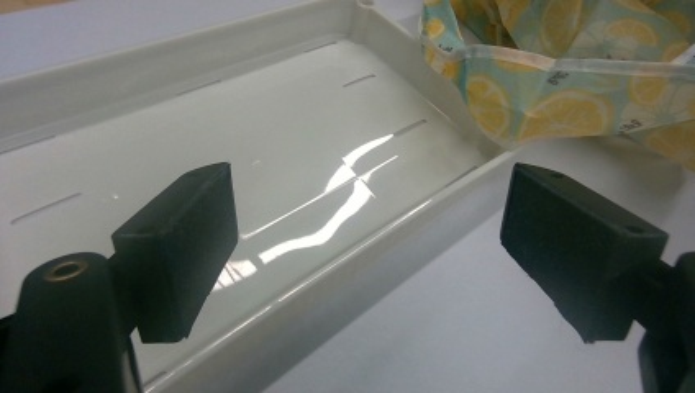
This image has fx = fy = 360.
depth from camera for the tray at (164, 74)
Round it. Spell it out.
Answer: Twenty-five centimetres
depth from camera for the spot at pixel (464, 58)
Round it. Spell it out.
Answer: Twenty-two centimetres
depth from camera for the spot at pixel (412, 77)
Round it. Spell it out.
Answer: Thirty centimetres
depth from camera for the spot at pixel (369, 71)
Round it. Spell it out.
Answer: Thirty-one centimetres
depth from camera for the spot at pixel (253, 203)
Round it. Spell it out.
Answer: Twenty-two centimetres
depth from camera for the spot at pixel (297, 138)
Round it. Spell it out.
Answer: Twenty-six centimetres
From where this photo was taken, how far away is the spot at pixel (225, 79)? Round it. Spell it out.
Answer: Twenty-eight centimetres
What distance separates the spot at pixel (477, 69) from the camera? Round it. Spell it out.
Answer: Twenty-two centimetres
